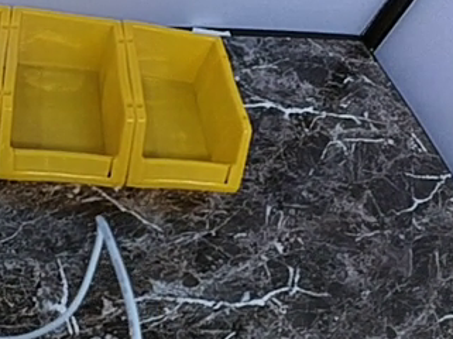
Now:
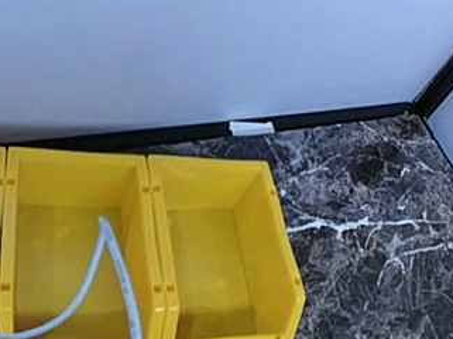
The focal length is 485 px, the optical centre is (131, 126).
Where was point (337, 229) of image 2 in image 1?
[285, 111]
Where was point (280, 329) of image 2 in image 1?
[232, 161]
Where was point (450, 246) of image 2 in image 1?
[391, 142]
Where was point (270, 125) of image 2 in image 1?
[227, 32]
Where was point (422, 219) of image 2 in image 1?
[363, 117]
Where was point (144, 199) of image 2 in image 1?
[119, 48]
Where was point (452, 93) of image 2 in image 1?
[395, 27]
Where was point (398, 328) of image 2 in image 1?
[342, 195]
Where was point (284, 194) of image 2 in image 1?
[238, 79]
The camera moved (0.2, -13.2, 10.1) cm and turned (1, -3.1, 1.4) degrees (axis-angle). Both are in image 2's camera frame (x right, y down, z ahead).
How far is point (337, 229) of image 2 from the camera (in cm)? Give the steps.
Same point in image 1: (285, 111)
Lens distortion: too large to triangulate
Estimated depth ≈ 51.2 cm
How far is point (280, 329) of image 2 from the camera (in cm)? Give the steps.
Same point in image 1: (232, 161)
Lens distortion: too large to triangulate
Estimated depth ≈ 37.6 cm
